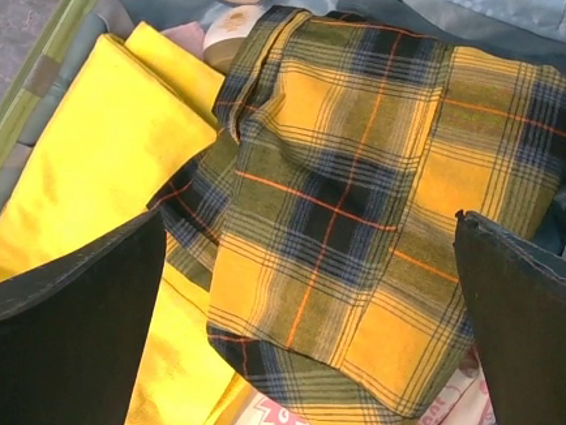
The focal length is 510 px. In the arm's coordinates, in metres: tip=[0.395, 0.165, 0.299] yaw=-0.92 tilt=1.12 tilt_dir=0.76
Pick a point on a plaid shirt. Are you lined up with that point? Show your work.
Plaid shirt: at (352, 211)
Where the gripper would land if it went straight down: (367, 245)
Gap right in the image ≈ -0.008 m
Gap up in the image ≈ 0.019 m
Image right, in the arm's axes = (cos(yaw), sin(yaw)) = (cos(-0.92), sin(-0.92)) = (0.606, -0.796)
Image up, in the arm's axes = (-sin(yaw), cos(yaw)) = (0.796, 0.606)
Move = gap right · image right + gap up · image up = -0.008 · (0.606, -0.796) + 0.019 · (0.796, 0.606) = (0.010, 0.018) m
Target = tip + move = (0.395, 0.165) + (0.010, 0.018) = (0.405, 0.183) m
Distance to move = √(0.010² + 0.018²) = 0.021 m
Lined up (within 0.02 m)? 0.021 ≥ 0.02, so no
